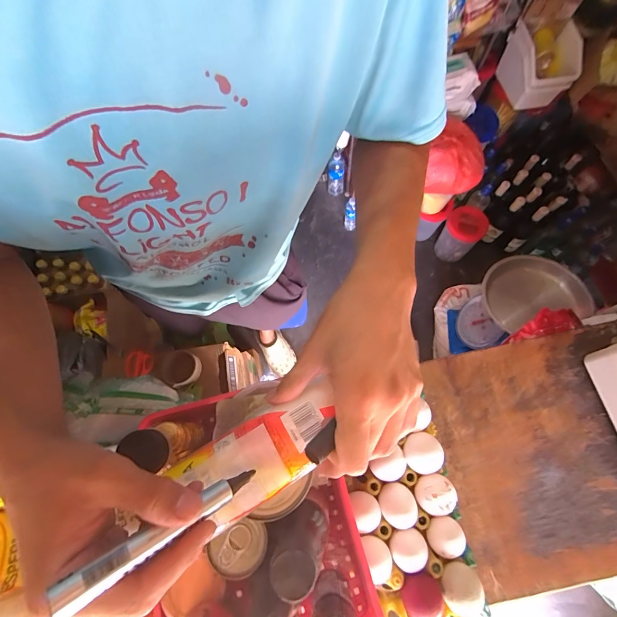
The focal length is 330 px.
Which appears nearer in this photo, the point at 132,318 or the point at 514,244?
the point at 132,318

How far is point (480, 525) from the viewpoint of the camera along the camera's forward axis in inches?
16.75

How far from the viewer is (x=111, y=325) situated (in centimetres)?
111.9

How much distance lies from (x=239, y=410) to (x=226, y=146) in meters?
0.248

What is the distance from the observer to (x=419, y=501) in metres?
0.386

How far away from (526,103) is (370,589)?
66.00 inches

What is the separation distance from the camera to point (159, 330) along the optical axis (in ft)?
4.566

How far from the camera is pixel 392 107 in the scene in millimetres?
295

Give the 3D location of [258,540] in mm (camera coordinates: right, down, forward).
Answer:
(-44, 203, 291)

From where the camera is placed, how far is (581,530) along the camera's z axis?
41.8 cm

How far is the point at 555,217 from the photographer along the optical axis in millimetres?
1436

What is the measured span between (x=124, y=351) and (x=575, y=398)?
1167 millimetres

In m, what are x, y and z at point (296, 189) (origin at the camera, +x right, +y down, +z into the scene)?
(-0.012, -0.117, 0.319)

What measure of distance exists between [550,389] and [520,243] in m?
1.337

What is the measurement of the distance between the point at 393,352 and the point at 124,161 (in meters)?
0.225

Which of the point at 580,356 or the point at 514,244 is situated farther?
the point at 514,244

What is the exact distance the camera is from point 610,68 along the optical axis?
4.150 feet

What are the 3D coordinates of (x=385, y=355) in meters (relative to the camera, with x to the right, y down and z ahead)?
(0.052, 0.032, 0.223)

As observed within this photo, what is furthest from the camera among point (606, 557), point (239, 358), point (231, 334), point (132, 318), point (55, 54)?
point (231, 334)

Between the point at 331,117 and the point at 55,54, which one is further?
the point at 331,117

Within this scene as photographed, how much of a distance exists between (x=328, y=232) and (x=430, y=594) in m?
1.585

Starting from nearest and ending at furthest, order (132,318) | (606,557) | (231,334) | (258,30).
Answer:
1. (258,30)
2. (606,557)
3. (132,318)
4. (231,334)

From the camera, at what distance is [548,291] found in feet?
3.577
